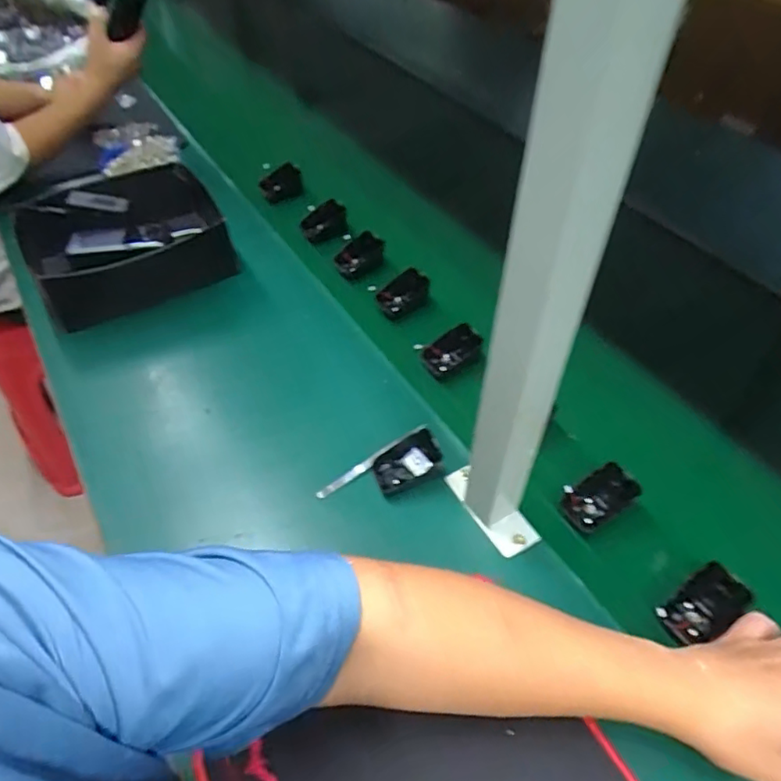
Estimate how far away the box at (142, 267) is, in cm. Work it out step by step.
Endpoints: (31, 273), (220, 211)
True size ≈ 25.5 cm
Size in the image = √((220 - 31)² + (273 - 211)²) = 199 px
Focal length ≈ 580 px
Distance = focal length × true size / size in the image = 580 × 25.5 / 199 = 74.3 cm
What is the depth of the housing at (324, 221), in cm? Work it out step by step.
Endpoints: (300, 229), (346, 212)
True size ≈ 7.0 cm
Size in the image = √((346 - 300)² + (229 - 212)²) = 49 px
Distance = focal length × true size / size in the image = 580 × 7.0 / 49 = 82.9 cm
